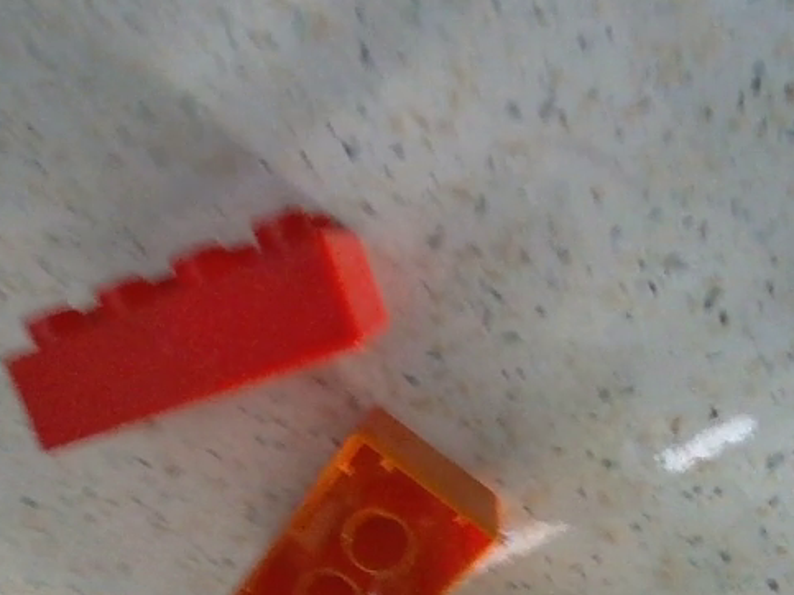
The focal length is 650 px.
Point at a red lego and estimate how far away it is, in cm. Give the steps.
Location: (242, 314)
Edges: (171, 274), (219, 391)
Size in pixels = √((219 − 171)² + (391 − 274)²) = 126 px
Actual size ≈ 2.1 cm
Depth = focal length × actual size ÷ size in pixels = 650 × 2.1 ÷ 126 = 10.8 cm
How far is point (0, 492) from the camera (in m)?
0.159
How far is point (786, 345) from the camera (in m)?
0.116
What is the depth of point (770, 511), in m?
0.124
